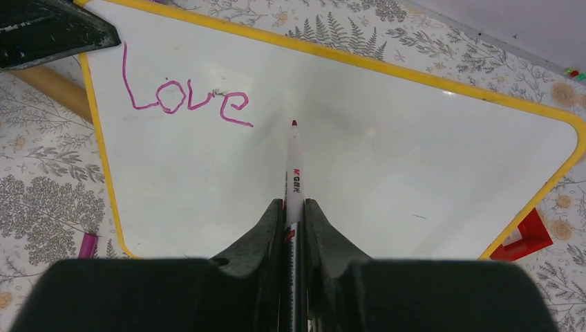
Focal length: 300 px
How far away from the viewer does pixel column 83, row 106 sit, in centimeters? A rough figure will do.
36 centimeters
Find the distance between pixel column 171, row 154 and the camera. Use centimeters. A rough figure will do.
25 centimeters
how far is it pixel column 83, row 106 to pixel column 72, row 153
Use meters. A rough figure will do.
0.07 meters
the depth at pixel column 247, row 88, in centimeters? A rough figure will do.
21 centimeters
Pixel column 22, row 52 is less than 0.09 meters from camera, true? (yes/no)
no
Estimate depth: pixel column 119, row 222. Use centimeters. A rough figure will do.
31 centimeters
